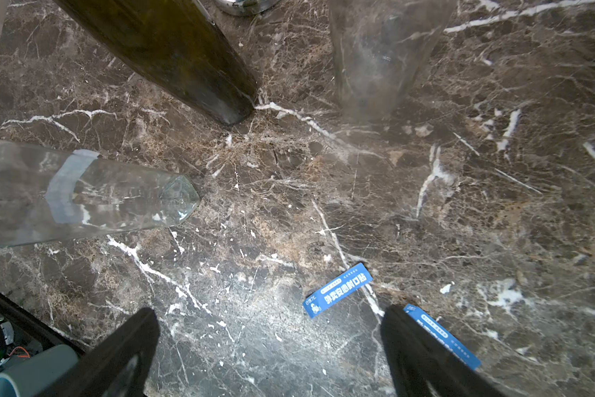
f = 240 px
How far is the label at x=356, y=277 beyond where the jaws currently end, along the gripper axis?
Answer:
Estimated 0.122 m.
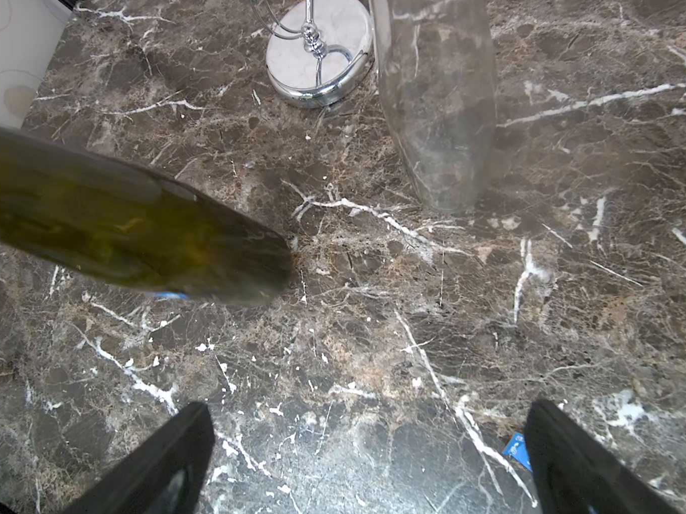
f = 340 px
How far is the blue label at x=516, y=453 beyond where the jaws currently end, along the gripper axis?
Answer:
Estimated 0.103 m.
